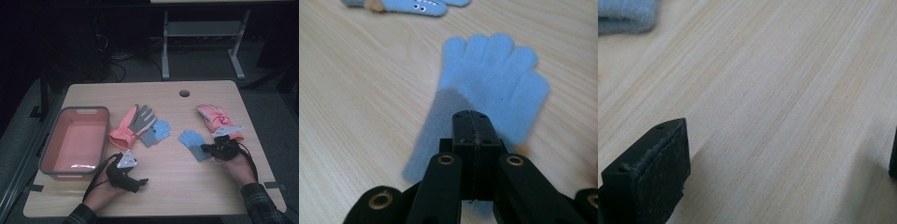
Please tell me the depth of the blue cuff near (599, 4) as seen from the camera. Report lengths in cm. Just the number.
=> 13.3
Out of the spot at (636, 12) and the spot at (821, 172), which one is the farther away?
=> spot at (636, 12)
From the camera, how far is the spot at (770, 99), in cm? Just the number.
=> 12.0
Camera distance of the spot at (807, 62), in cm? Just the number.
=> 12.9
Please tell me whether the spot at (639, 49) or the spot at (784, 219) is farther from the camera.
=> spot at (639, 49)
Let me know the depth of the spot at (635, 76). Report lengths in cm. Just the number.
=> 13.1
